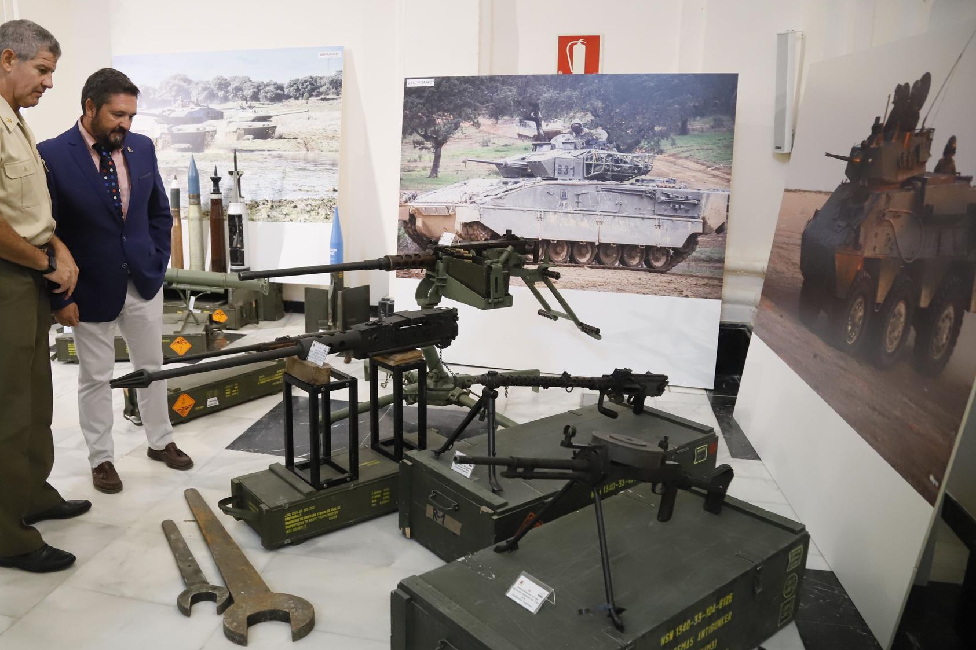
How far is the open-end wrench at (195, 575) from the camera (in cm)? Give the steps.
Edges: (162, 522), (228, 606)
True span parallel to the image plane ~ 38.7 cm
Span in pixels = sqrt((228 - 162)**2 + (606 - 522)**2) = 107 px
Focal length ~ 750 px
Depth = focal length * true span / span in pixels = 750 * 38.7 / 107 = 271.3 cm
